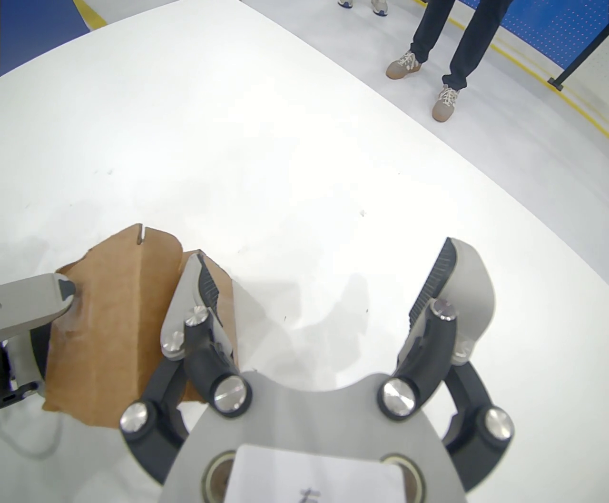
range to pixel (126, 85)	286 millimeters.
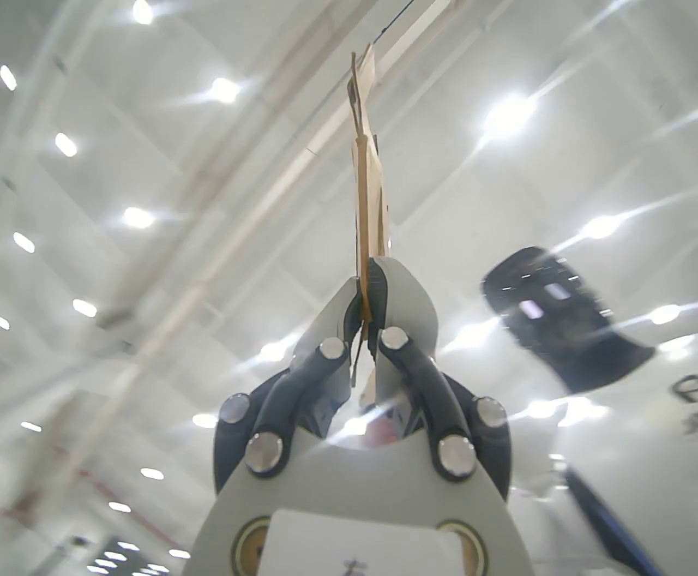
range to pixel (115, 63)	2825 millimeters.
